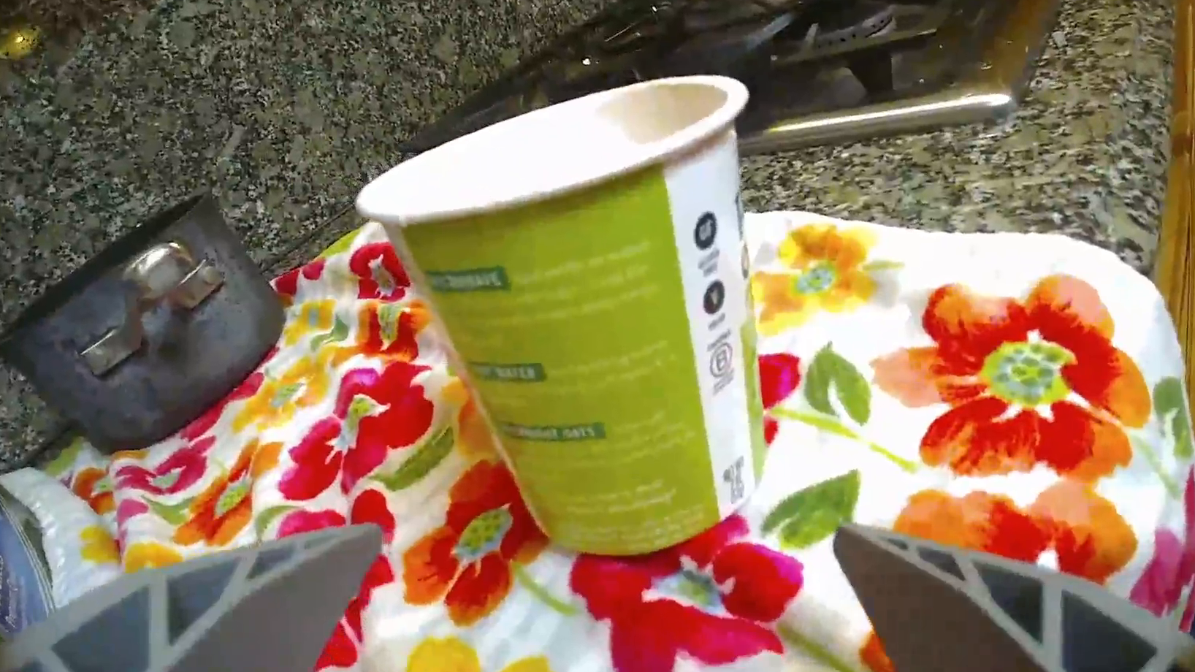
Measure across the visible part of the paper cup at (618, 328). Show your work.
Physical span ≈ 11.8 cm
Endpoints: (538, 110), (694, 534)
Span in pixels = sqrt((694 - 538)^2 + (534 - 110)^2) = 452 px
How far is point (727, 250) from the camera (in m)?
0.14
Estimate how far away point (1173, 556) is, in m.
0.14
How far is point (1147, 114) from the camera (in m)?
0.25
